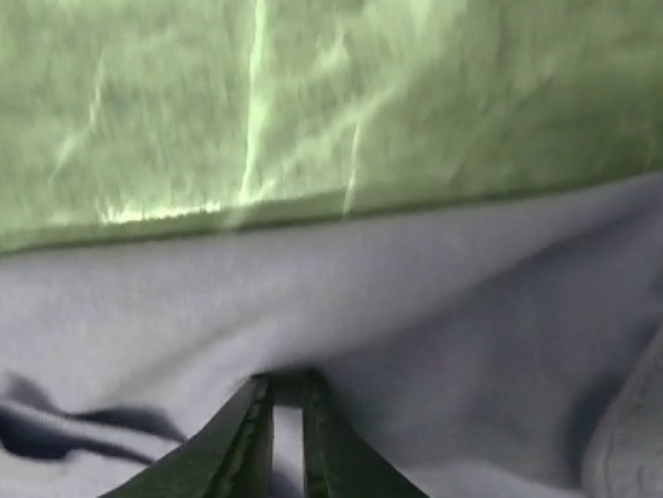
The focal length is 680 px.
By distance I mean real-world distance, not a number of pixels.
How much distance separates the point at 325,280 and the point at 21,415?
0.100m

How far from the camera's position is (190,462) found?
0.302 ft

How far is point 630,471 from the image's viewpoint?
0.136 metres

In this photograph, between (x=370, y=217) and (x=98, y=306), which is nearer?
(x=370, y=217)

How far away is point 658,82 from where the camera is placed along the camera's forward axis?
0.107m

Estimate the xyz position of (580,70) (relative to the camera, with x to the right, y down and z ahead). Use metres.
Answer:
(0.038, -0.027, 0.109)

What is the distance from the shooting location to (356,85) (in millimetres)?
119

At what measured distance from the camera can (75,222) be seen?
5.81 inches

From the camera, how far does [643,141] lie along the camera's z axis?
0.111 meters

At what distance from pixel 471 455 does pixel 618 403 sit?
0.033 meters

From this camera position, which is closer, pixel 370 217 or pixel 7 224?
pixel 370 217

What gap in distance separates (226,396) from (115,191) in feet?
0.173

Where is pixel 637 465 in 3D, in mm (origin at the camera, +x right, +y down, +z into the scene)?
(62, 44, 135)

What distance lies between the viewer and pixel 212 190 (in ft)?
0.443

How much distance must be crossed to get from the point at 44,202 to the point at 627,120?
0.115 m

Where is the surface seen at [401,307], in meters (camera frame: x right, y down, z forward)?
(0.014, 0.012, 0.133)

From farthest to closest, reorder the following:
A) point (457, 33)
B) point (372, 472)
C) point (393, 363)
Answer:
1. point (393, 363)
2. point (457, 33)
3. point (372, 472)

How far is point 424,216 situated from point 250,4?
4.7cm

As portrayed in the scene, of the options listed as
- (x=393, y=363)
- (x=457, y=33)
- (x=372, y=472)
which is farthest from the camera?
(x=393, y=363)

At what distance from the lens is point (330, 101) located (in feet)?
0.398

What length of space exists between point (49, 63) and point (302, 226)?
2.29 inches

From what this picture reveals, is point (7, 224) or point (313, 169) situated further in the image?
point (7, 224)

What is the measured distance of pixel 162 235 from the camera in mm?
143
